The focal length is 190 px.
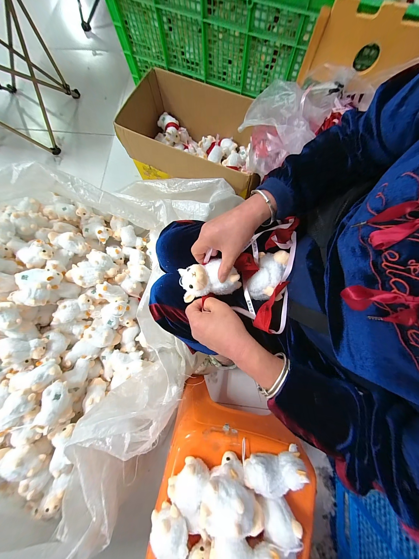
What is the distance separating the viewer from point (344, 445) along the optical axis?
233 millimetres

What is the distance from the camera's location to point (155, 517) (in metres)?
0.374

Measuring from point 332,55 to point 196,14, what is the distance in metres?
0.409

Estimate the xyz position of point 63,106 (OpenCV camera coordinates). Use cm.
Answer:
(-76.9, -91.0, 101.2)

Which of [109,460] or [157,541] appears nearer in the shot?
[157,541]

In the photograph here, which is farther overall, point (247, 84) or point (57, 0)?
point (57, 0)

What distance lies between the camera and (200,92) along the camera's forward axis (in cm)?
70.1

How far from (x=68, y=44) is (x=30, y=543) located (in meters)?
2.683

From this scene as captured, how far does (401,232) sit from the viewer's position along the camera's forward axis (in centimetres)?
19.7

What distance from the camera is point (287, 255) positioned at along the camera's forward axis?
381 mm

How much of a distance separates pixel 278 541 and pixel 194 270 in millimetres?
507

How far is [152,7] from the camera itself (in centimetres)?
56.4

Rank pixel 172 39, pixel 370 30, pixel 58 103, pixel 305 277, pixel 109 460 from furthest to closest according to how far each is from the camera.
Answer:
1. pixel 58 103
2. pixel 172 39
3. pixel 109 460
4. pixel 370 30
5. pixel 305 277

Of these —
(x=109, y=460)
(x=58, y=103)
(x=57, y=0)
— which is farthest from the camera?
(x=57, y=0)

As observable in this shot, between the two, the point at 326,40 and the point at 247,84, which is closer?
the point at 326,40

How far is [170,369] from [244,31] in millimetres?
971

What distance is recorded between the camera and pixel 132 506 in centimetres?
63.9

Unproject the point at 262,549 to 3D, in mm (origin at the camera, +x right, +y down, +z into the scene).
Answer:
(96, 484, 344)

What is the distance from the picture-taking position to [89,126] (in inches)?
44.31

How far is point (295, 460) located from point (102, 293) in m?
0.705

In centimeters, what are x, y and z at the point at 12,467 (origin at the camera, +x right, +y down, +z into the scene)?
(-52.8, 50.5, 51.4)

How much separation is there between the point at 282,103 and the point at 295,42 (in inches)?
7.99

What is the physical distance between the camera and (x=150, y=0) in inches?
21.63
